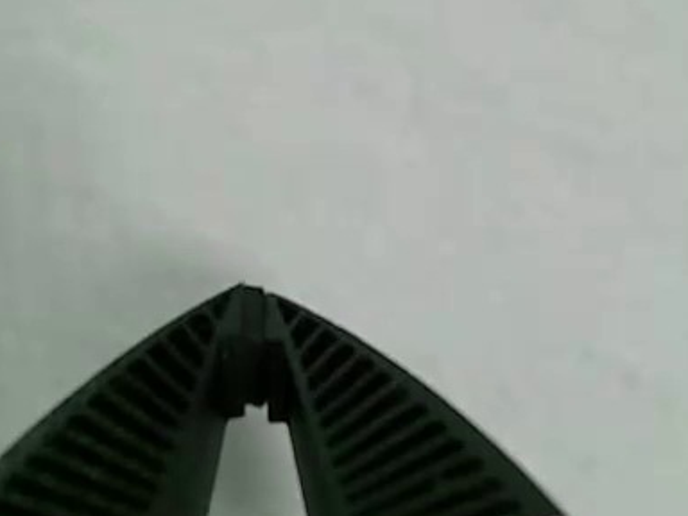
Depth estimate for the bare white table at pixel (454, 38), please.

14.5 cm.

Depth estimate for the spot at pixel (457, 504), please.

8.9 cm.

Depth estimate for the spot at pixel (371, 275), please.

14.7 cm.

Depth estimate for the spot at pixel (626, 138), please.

13.8 cm.

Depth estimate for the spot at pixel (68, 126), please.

16.2 cm.

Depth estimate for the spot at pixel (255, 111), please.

15.3 cm.

